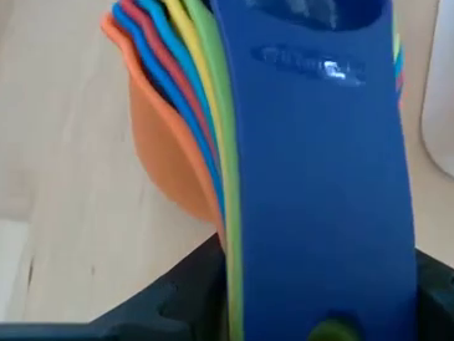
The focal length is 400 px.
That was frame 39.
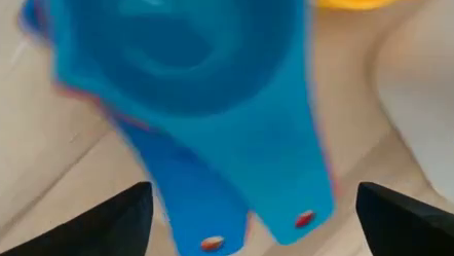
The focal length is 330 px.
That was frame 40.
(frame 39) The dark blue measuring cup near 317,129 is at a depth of 7.4 cm.
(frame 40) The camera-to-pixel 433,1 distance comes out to 18.4 cm.
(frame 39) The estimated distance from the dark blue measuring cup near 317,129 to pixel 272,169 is 1.2 cm.
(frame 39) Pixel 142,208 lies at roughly 17.7 cm from the camera.
